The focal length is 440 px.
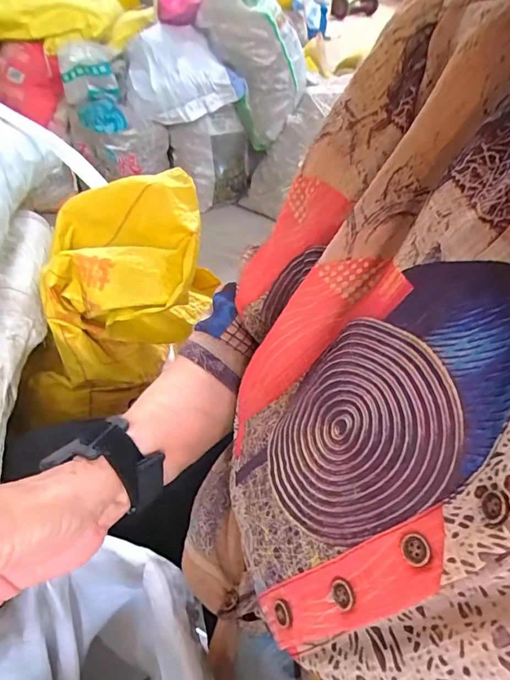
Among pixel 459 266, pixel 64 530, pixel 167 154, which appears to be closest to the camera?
pixel 459 266

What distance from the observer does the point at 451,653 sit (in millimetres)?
169

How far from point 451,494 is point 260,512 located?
109mm

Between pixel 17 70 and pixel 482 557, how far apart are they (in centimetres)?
157.6

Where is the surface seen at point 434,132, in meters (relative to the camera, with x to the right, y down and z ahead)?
(0.079, -0.091, 0.194)

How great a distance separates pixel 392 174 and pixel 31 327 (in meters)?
0.472

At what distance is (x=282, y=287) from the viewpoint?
0.964 feet

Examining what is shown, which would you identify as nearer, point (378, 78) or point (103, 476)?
point (378, 78)

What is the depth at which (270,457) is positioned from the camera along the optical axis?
259 millimetres

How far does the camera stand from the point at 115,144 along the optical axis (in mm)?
1454

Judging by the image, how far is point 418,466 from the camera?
0.197 m

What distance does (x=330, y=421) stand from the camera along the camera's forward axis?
23.0 cm

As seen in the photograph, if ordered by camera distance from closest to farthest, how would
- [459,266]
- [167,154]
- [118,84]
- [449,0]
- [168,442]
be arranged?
[459,266]
[449,0]
[168,442]
[118,84]
[167,154]

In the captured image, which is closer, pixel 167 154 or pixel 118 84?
pixel 118 84

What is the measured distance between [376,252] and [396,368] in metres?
0.066

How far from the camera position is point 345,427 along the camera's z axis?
221 mm

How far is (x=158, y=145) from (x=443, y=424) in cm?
164.3

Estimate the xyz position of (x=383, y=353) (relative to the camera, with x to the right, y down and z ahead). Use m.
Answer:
(0.060, 0.006, 0.205)

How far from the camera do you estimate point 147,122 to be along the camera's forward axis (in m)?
1.514

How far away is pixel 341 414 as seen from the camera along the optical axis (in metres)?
0.225

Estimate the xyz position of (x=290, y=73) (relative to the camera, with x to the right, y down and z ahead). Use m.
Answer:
(0.137, -1.027, 1.692)

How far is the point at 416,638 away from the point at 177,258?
42.1 centimetres

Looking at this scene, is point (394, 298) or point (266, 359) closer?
point (394, 298)
